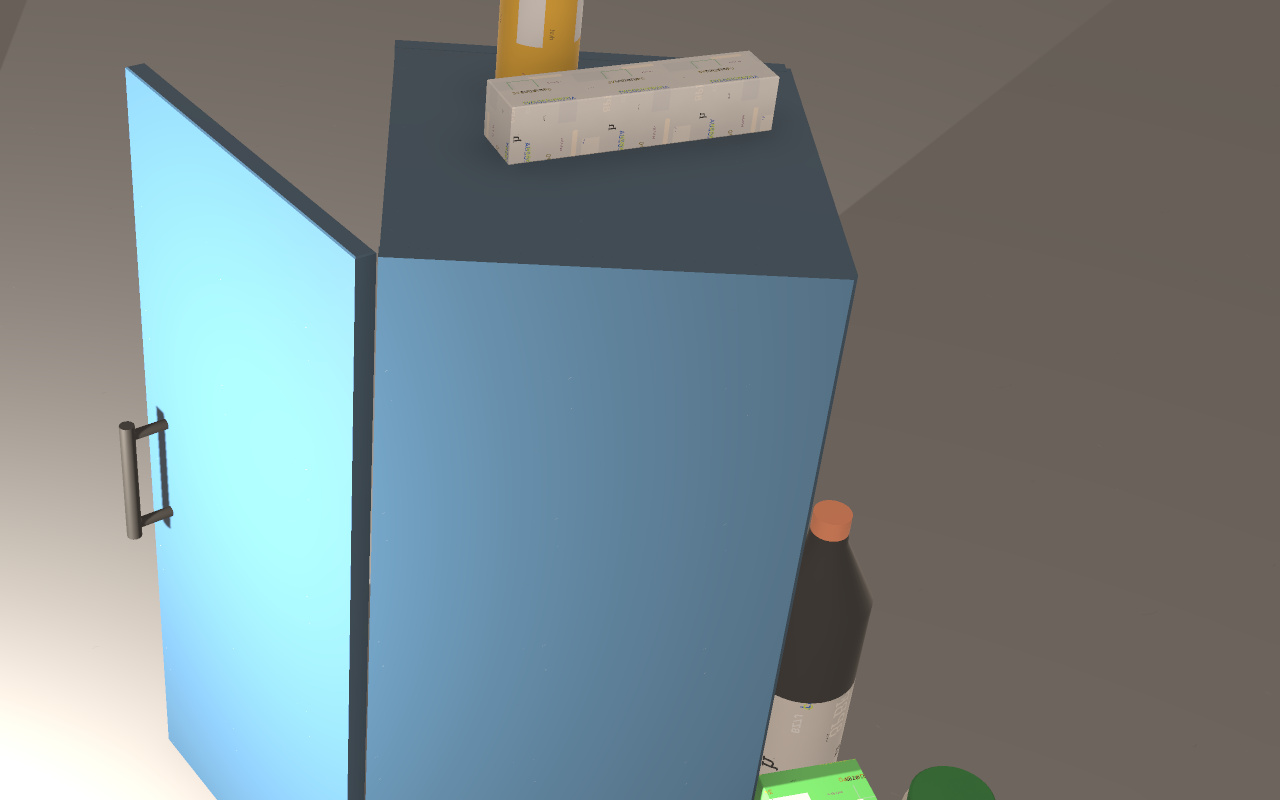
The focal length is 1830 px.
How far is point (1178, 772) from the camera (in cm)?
162.9
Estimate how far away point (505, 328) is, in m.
1.057
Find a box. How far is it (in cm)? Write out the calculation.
Location: (628, 106)
Edge pixels: (485, 123), (776, 91)
Size in pixels = √((776 − 485)² + (123 − 91)²) = 293 px
True size ≈ 19.2 cm
Depth = focal length × true size / size in pixels = 1830 × 19.2 / 293 = 119.9 cm
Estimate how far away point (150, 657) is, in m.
1.616
